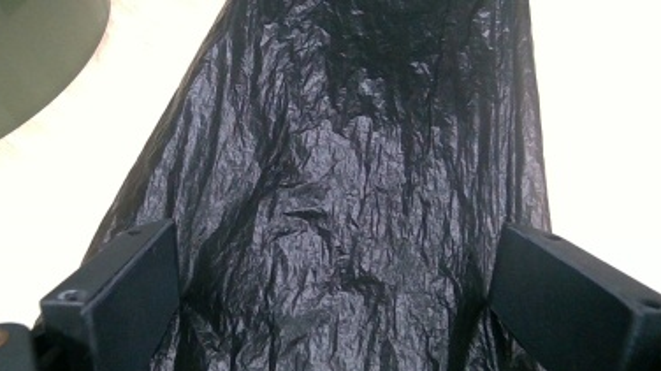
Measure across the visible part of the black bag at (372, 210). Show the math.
Actual size: about 11.5 cm
Edges: (109, 210), (547, 210)
Size in pixels = 547 - 109 = 438 px
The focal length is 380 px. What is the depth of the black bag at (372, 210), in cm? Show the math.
Depth = focal length * actual size / size in pixels = 380 * 11.5 / 438 = 10.0 cm
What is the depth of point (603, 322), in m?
0.061
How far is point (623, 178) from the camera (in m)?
0.121
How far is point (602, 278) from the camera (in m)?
0.062
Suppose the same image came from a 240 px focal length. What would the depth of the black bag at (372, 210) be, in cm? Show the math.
Depth = focal length * actual size / size in pixels = 240 * 11.5 / 438 = 6.3 cm
